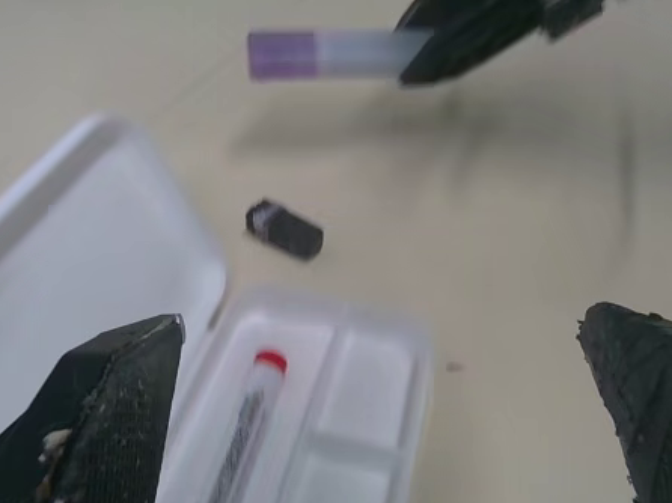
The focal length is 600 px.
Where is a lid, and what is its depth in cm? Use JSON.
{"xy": [94, 246], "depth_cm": 20.2}
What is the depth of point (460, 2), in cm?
28.5
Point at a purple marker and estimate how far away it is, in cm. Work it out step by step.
Pixel: (282, 54)
Edge pixels: (249, 56), (418, 52)
Apparent size = √((418 - 249)² + (56 - 52)²) = 169 px
Physical size ≈ 8.2 cm
Depth = focal length · physical size / apparent size = 600 · 8.2 / 169 = 29.1 cm
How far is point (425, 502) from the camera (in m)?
0.211
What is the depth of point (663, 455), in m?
0.079
